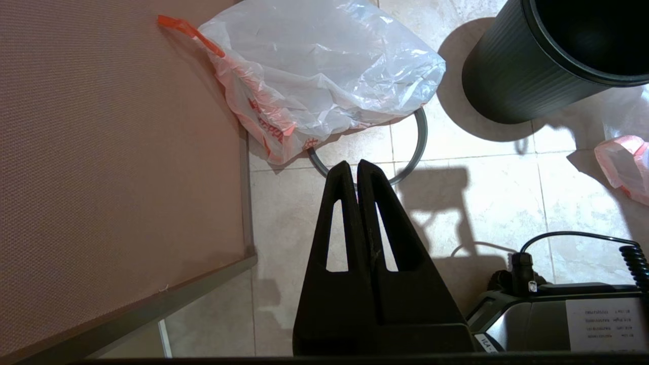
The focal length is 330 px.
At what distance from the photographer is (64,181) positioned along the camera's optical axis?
0.218 meters

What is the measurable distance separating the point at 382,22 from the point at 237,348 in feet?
2.276

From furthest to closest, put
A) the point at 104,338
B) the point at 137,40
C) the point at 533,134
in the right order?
the point at 533,134 → the point at 137,40 → the point at 104,338

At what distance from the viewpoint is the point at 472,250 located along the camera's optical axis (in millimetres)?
672

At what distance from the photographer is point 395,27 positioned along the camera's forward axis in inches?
24.87

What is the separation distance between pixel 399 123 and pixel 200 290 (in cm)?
50.2

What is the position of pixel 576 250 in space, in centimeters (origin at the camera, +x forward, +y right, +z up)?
(67.3, 51.9, -13.2)

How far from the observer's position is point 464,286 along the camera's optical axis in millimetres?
663

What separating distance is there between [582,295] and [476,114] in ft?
1.367

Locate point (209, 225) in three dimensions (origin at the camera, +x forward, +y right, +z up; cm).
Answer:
(45.3, -15.7, -5.3)

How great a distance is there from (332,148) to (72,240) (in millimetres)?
520

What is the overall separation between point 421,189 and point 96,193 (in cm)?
57.6

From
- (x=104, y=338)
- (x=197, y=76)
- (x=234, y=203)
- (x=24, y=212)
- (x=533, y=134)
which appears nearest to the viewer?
(x=24, y=212)

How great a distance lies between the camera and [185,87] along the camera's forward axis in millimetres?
398

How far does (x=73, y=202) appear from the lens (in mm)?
225

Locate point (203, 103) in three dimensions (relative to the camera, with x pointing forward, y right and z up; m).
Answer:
(0.454, -0.165, 0.114)

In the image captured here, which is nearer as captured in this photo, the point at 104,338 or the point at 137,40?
the point at 104,338

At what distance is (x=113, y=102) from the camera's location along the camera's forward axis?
26.3 centimetres

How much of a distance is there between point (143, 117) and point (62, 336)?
18.4 centimetres

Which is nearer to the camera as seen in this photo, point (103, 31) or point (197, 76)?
point (103, 31)

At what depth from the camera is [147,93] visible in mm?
313

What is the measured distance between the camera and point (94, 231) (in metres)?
0.244

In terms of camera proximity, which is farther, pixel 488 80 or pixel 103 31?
pixel 488 80
